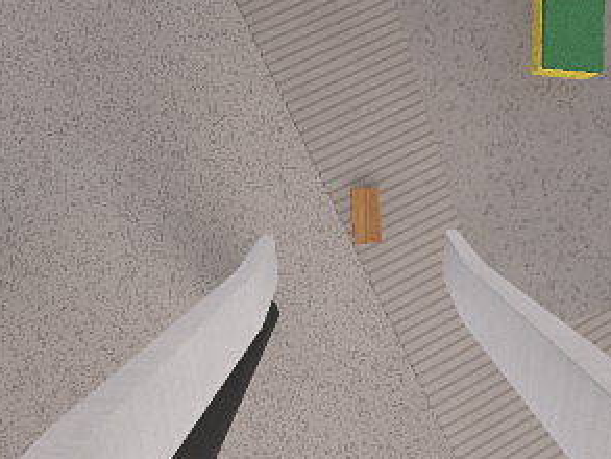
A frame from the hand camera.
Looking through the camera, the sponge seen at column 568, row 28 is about 33 centimeters away.
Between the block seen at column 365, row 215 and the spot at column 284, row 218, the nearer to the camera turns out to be the block seen at column 365, row 215.
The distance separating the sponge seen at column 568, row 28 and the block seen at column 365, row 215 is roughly 28 centimeters.
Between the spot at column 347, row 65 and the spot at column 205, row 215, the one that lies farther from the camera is the spot at column 205, row 215.
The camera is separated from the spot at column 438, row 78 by 37 centimeters.
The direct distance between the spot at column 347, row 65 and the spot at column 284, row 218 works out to 81 centimeters.
